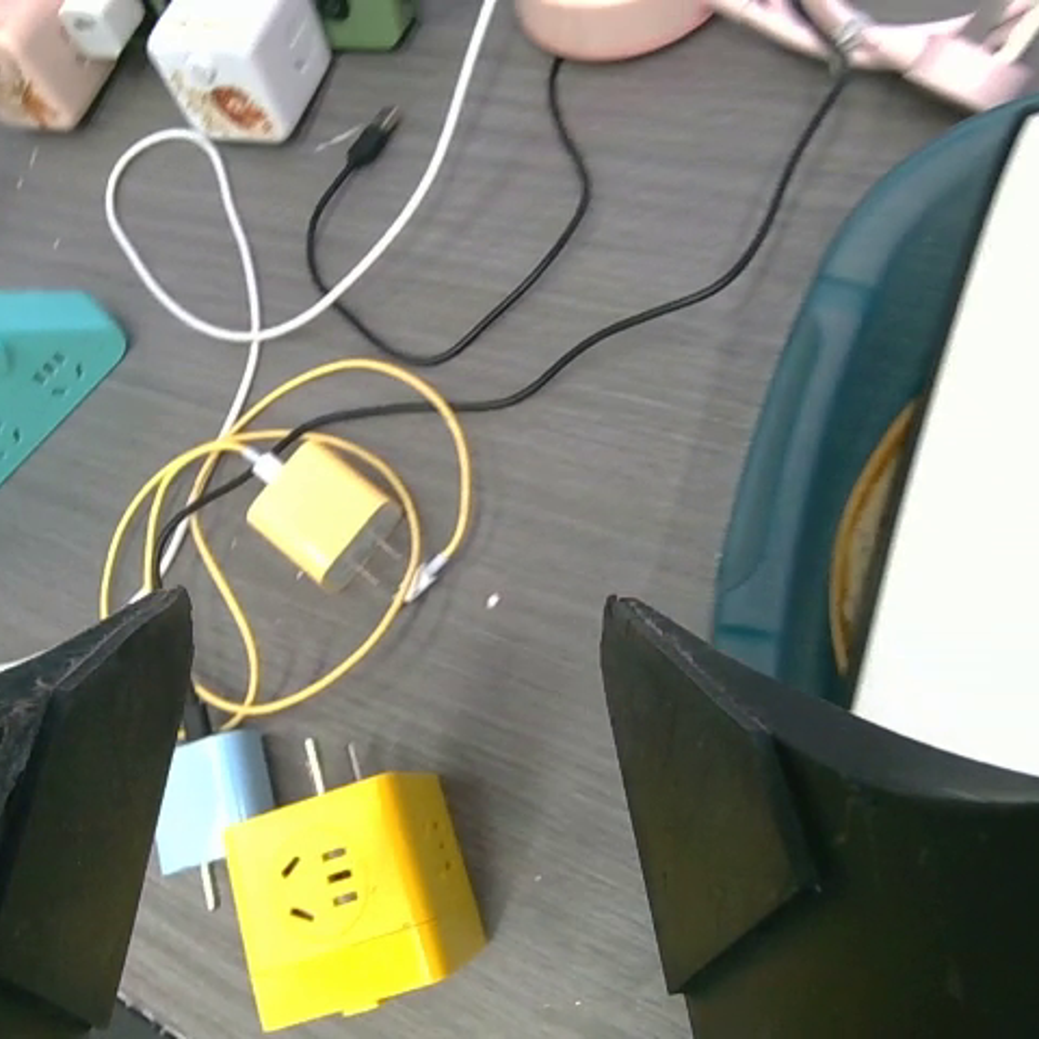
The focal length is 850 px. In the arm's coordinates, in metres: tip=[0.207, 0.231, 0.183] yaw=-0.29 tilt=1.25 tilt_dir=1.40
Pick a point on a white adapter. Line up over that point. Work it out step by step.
White adapter: pixel (241, 63)
Going straight down, the gripper lands at: (552, 728)
Error right in the image ≈ -0.108 m
Error up in the image ≈ 0.277 m
Image right, in the arm's axes = (cos(yaw), sin(yaw)) = (cos(-0.29), sin(-0.29)) = (0.958, -0.286)
Image up, in the arm's axes = (-sin(yaw), cos(yaw)) = (0.286, 0.958)
Move = error right · image right + error up · image up = -0.108 · (0.958, -0.286) + 0.277 · (0.286, 0.958) = (-0.024, 0.296) m
Goal = tip + move = (0.207, 0.231) + (-0.024, 0.296) = (0.183, 0.527) m
Distance to move = √((-0.024)² + 0.296²) = 0.297 m
Lined up before the move (within 0.02 m)? 0.297 ≥ 0.02, so no
